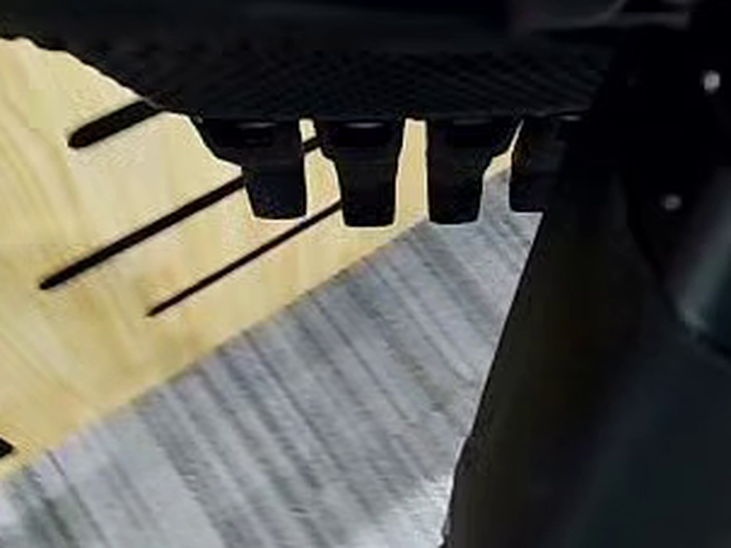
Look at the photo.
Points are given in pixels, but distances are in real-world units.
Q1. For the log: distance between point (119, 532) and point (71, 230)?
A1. About 14.5 inches

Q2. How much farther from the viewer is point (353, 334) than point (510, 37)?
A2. About 25.1 inches

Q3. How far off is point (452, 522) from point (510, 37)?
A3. About 2.0 inches

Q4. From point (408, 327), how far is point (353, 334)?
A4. About 2.1 inches

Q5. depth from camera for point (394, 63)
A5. About 2.8 inches

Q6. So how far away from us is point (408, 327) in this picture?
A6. About 27.7 inches

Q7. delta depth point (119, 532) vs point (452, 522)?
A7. About 21.4 inches

